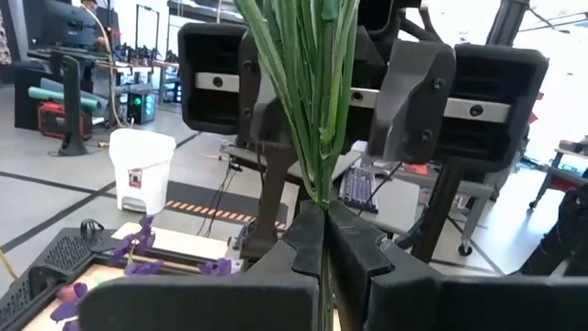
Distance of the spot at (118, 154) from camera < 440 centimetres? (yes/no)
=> Yes.
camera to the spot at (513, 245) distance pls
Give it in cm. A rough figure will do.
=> 335 centimetres.
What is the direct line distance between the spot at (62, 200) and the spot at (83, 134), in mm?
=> 1290 millimetres.
